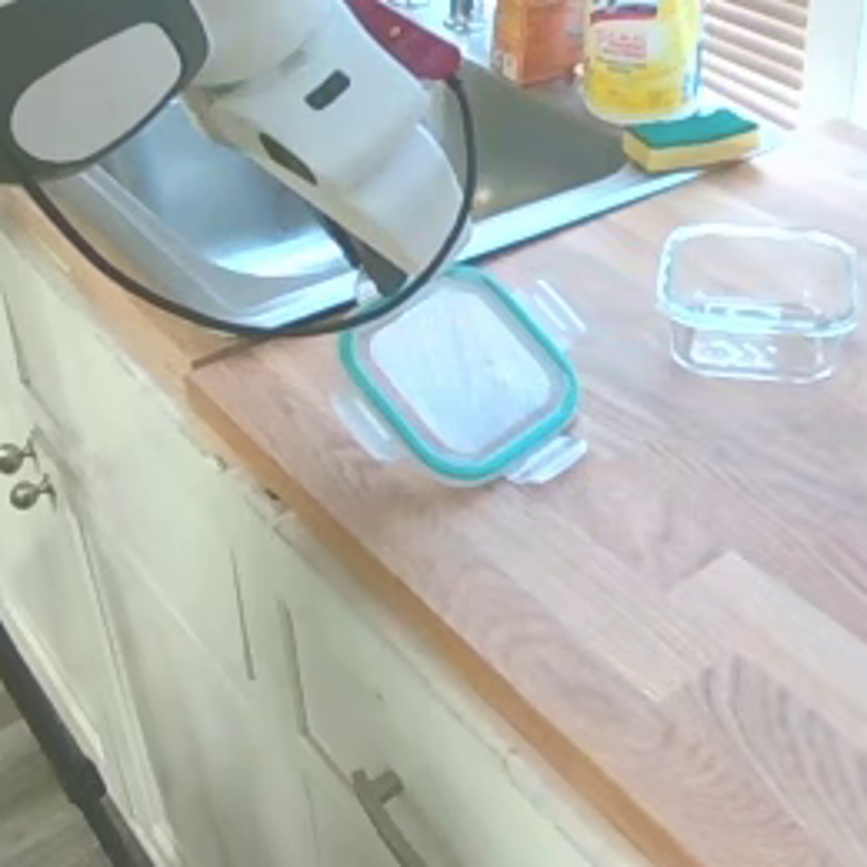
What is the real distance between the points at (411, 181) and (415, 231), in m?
0.025
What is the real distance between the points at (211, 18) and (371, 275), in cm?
24.0
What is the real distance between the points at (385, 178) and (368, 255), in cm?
14.2
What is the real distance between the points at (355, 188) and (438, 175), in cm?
4.1
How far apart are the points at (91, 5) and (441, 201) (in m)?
0.186
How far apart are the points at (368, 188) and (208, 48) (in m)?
0.098
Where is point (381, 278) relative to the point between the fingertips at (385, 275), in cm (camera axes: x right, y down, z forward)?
0.1, 0.2, -1.8
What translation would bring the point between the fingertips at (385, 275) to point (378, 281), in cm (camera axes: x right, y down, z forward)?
-0.1, 0.4, -1.8
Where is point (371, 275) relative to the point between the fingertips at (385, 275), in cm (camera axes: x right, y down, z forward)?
-0.3, 0.0, -2.9
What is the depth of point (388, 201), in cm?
60.1
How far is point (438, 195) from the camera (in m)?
0.618
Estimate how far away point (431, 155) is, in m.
0.609
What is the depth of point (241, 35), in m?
0.562
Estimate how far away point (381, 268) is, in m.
0.755
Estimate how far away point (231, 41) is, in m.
0.560
